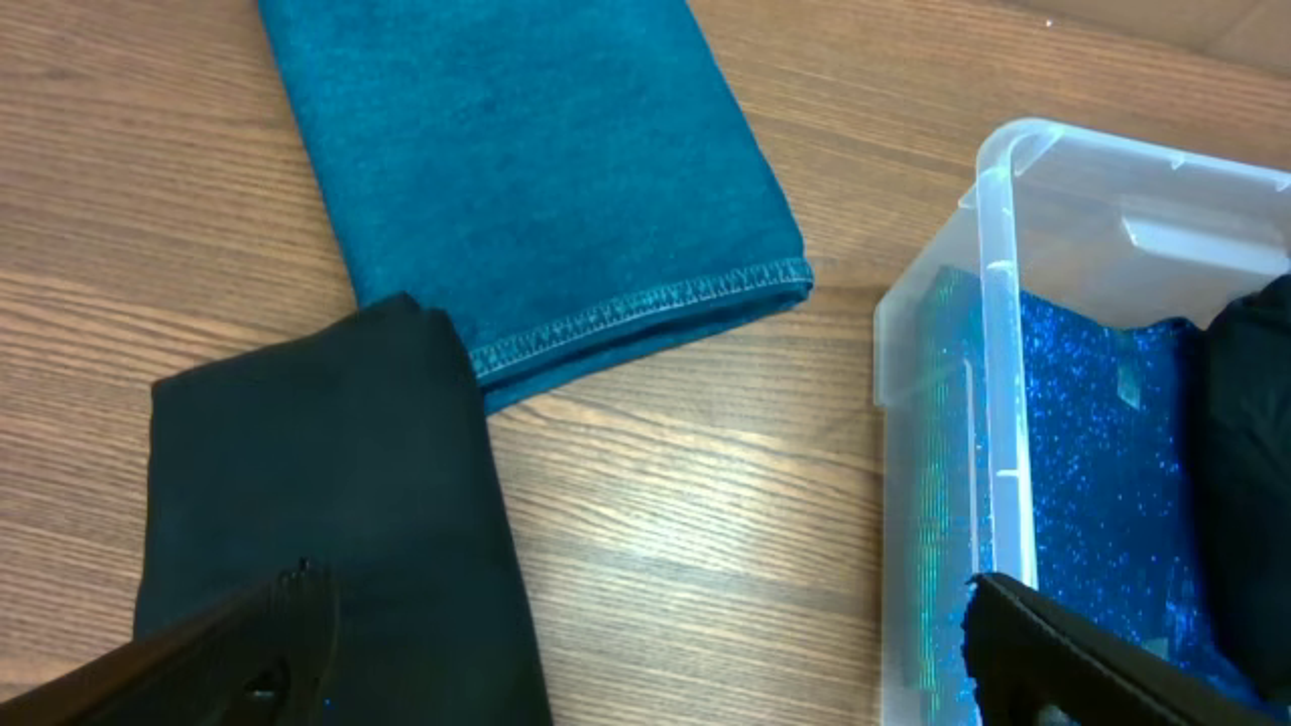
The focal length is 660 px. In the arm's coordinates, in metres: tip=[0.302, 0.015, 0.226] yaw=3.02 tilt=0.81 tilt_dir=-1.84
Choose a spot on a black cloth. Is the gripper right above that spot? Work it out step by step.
Black cloth: pixel (319, 462)
Where the gripper would land: (569, 594)
Offset right in the image: about -0.105 m
Offset up in the image: about 0.050 m
Image right, in the arm's axes = (cos(yaw), sin(yaw)) = (cos(3.02), sin(3.02)) = (-0.993, 0.121)
Image up, in the arm's axes = (-sin(yaw), cos(yaw)) = (-0.121, -0.993)
Move = offset right * image right + offset up * image up = -0.105 * (-0.993, 0.121) + 0.050 * (-0.121, -0.993) = (0.098, -0.062) m
Goal = tip + move = (0.302, 0.015) + (0.098, -0.062) = (0.400, -0.047) m
Length of the move = sqrt(0.098^2 + (-0.062)^2) = 0.116 m
Lined up (within 0.02 m)? 0.116 >= 0.02, so no
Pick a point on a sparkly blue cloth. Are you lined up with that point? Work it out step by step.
Sparkly blue cloth: pixel (1104, 374)
Where the gripper would land: (569, 594)
Offset right in the image: about 0.256 m
Offset up in the image: about 0.104 m
Image right, in the arm's axes = (cos(yaw), sin(yaw)) = (cos(3.02), sin(3.02)) = (-0.993, 0.121)
Image up, in the arm's axes = (-sin(yaw), cos(yaw)) = (-0.121, -0.993)
Move = offset right * image right + offset up * image up = 0.256 * (-0.993, 0.121) + 0.104 * (-0.121, -0.993) = (-0.267, -0.072) m
Goal = tip + move = (0.302, 0.015) + (-0.267, -0.072) = (0.035, -0.057) m
Length of the move = sqrt((-0.267)^2 + (-0.072)^2) = 0.277 m
Lined up (within 0.02 m)? 0.277 >= 0.02, so no
